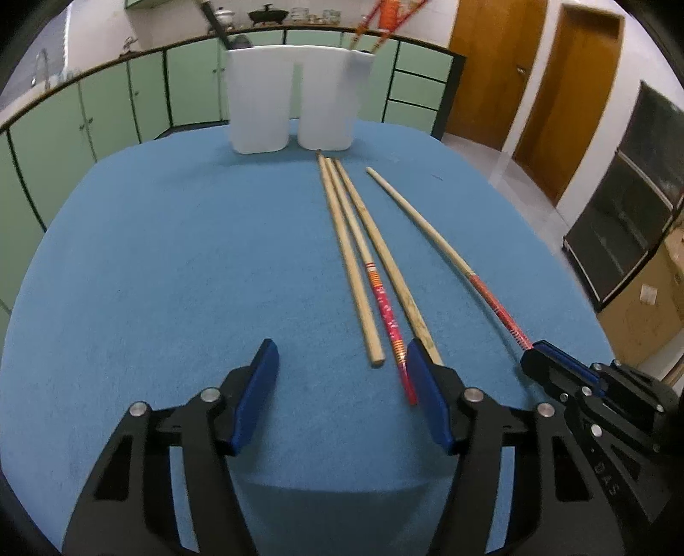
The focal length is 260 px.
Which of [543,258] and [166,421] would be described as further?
[543,258]

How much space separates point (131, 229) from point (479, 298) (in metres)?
0.278

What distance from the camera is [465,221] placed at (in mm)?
222

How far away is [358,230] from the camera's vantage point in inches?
7.13

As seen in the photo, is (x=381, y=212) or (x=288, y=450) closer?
(x=288, y=450)

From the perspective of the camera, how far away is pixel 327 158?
0.825ft

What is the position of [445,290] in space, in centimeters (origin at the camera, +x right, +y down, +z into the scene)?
(6.6, 0.6, 16.4)

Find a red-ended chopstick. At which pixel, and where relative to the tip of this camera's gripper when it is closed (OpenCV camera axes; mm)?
[387, 319], offset (24, -14, 10)

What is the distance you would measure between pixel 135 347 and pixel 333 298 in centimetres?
12.1

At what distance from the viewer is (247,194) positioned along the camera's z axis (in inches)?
8.02

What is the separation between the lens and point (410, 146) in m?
0.326

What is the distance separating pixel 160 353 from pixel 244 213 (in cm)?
12.1

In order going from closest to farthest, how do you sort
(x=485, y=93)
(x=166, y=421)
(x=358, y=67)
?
1. (x=166, y=421)
2. (x=358, y=67)
3. (x=485, y=93)

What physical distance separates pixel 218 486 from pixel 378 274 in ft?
0.451

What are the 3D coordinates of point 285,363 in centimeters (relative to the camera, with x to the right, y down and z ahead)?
(-2.8, 4.0, 12.1)

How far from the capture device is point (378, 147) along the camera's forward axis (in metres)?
0.302

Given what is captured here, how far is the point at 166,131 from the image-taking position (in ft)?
4.861

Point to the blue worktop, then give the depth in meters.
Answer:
(171, 265), 0.149 meters

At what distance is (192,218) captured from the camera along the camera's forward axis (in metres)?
0.179
